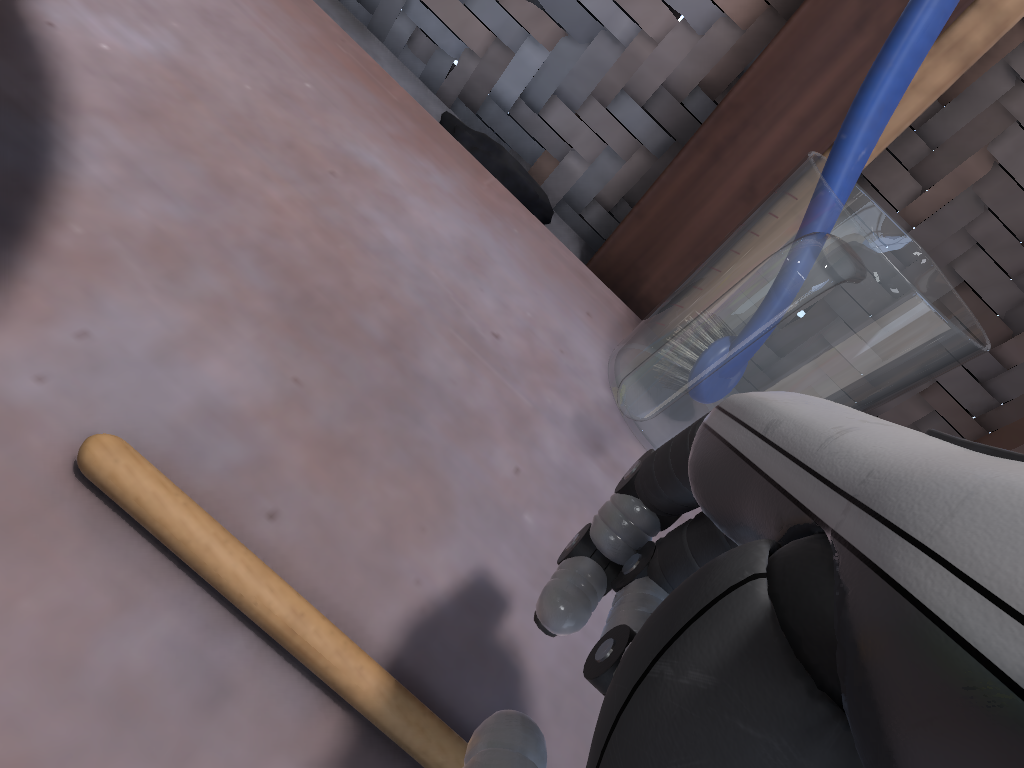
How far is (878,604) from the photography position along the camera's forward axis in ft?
0.211

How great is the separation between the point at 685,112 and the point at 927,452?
0.443 m

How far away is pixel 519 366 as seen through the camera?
323 millimetres

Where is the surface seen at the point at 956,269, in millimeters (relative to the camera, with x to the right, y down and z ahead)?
(307, -79, 454)

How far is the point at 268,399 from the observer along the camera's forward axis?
0.223m

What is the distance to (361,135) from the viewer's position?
359 mm

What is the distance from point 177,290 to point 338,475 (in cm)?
8.5

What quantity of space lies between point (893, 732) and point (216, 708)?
0.155 metres

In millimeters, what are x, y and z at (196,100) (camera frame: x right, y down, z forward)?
(-139, -125, 291)

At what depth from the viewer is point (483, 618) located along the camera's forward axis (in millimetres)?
224

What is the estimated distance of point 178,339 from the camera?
0.215 m

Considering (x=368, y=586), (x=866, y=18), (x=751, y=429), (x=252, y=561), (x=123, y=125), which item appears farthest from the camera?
(x=866, y=18)

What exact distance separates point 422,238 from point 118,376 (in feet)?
0.570

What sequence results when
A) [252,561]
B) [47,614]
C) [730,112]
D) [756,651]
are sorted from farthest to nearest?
1. [730,112]
2. [252,561]
3. [47,614]
4. [756,651]

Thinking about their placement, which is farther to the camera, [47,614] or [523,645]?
[523,645]

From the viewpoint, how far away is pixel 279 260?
26.5 centimetres

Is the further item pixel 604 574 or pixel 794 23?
pixel 794 23

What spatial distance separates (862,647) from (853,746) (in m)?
0.016

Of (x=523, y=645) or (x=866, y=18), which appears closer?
(x=523, y=645)

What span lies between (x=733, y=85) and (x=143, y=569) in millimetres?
451

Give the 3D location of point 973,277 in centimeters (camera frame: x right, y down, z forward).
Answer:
(31.7, -7.3, 45.3)

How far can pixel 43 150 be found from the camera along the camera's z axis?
0.226 m

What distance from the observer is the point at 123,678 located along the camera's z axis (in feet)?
0.504
